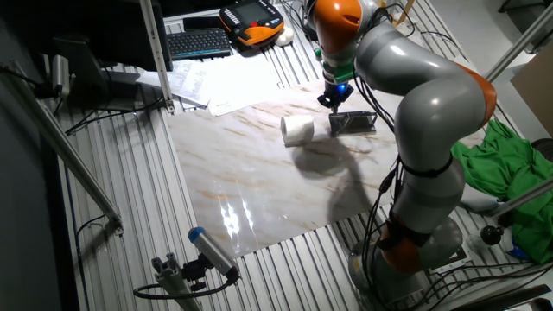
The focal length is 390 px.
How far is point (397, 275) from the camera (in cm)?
98.8
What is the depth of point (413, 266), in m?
0.959
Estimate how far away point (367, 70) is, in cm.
90.4
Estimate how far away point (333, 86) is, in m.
1.209
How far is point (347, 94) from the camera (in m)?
1.296
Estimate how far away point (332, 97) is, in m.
1.267
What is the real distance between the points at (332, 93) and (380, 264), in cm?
54.4
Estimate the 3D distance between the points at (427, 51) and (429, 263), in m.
0.505
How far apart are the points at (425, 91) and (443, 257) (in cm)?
44.0
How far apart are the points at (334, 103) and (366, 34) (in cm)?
38.6
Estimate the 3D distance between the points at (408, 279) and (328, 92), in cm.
59.5
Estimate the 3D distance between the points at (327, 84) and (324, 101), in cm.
6.3
